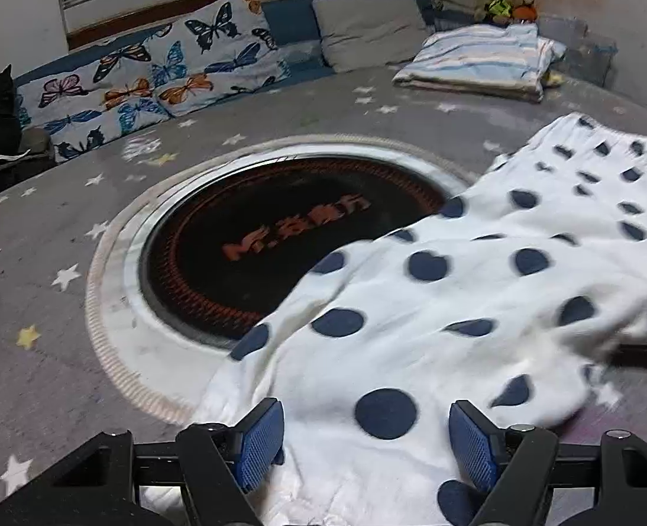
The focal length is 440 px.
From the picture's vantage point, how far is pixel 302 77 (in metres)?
1.834

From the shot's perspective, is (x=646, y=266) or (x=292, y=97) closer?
(x=646, y=266)

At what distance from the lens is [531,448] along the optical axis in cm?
8.6

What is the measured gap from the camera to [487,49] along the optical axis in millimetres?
546

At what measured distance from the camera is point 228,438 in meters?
0.101

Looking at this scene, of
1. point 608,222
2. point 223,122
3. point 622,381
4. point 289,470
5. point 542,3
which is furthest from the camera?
point 542,3

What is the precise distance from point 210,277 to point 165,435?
116 millimetres

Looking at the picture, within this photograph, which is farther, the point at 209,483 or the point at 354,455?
the point at 354,455

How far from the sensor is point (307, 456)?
0.454ft

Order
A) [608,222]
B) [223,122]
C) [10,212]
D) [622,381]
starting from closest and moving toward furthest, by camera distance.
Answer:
[622,381], [608,222], [10,212], [223,122]

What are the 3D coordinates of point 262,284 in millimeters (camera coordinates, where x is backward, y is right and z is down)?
(-267, -37, 13)

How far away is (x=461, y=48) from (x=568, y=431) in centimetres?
57.9

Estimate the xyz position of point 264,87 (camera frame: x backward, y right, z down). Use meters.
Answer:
(-1.793, -0.268, -0.759)

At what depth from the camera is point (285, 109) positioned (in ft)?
1.695

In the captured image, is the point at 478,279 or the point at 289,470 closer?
the point at 289,470

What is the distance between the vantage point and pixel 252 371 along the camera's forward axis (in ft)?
0.537

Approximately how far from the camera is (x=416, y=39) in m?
2.031

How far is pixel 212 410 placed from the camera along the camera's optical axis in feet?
0.505

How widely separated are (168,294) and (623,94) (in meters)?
2.093

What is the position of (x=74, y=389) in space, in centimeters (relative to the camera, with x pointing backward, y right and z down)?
(-20.8, -13.9, 6.6)

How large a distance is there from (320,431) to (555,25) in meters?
2.020

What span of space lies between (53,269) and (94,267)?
4.4cm

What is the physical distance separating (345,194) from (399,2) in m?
2.180
